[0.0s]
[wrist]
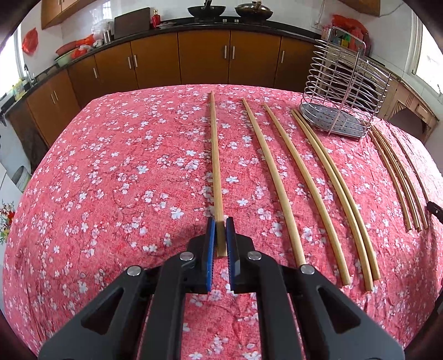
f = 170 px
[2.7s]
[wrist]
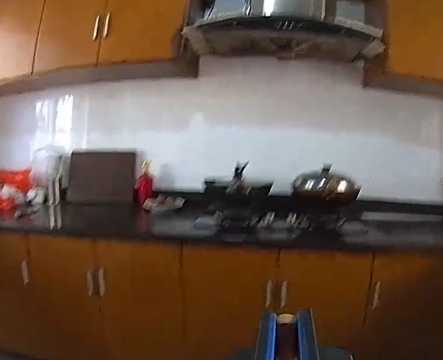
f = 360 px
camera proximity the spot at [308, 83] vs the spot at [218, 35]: spot at [218, 35]
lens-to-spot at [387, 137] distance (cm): 178.5
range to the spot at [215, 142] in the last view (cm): 190.2
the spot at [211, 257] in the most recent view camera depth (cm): 135.4
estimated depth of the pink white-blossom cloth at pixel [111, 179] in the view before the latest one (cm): 15.3
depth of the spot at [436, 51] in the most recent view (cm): 137.0
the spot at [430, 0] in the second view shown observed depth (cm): 135.5
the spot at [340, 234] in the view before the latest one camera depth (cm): 12.3
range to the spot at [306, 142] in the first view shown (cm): 20.0
